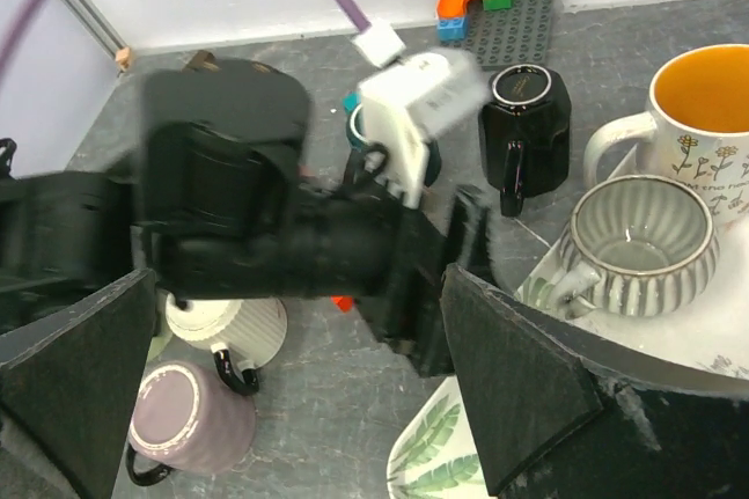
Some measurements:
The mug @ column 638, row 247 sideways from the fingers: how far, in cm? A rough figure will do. In the left-right direction, the mug @ column 638, row 247 is displaced from the claw by 28 centimetres right.
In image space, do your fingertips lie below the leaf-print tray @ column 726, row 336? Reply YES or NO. NO.
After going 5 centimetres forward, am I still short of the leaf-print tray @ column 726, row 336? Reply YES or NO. YES
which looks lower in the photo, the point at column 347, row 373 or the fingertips In the photo, the point at column 347, row 373 appears lower than the fingertips.
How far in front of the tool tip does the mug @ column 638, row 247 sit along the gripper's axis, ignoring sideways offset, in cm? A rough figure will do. Depth-wise, along the approach, the mug @ column 638, row 247 lies in front of the fingers by 17 centimetres.
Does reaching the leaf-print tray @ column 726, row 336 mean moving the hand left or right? In this image, the leaf-print tray @ column 726, row 336 sits on the gripper's right.
